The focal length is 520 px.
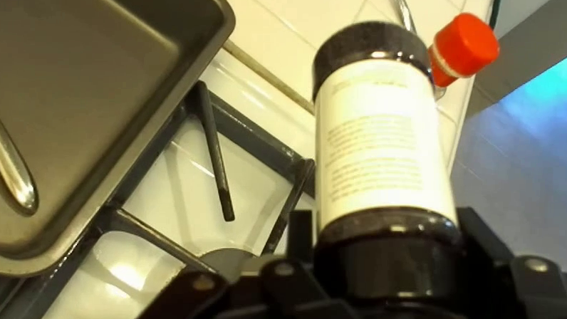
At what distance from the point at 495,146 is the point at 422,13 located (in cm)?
173.8

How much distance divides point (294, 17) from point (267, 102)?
4.02 inches

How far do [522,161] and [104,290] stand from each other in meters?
2.21

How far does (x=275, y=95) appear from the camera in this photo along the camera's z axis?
0.43 meters

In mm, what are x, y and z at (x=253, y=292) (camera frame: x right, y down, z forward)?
(-7, 31, 122)

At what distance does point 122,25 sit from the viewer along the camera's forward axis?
36.2cm

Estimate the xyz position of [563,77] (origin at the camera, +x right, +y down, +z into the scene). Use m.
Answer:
(1.473, -0.431, 2.745)

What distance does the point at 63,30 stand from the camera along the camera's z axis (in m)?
0.34

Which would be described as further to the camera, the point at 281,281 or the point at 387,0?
the point at 387,0

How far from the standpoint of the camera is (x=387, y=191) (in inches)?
5.53

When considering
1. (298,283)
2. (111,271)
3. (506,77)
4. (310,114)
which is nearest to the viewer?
(298,283)

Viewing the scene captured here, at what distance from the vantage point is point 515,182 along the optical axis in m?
2.12

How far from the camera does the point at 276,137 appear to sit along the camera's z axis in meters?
0.42

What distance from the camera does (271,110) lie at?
42.6 centimetres

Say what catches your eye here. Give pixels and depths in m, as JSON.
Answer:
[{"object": "baking pan", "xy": [76, 102], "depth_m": 0.323}]

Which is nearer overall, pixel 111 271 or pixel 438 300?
pixel 438 300

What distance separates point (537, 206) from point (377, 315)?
2250 millimetres

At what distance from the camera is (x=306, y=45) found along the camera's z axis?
1.555 ft
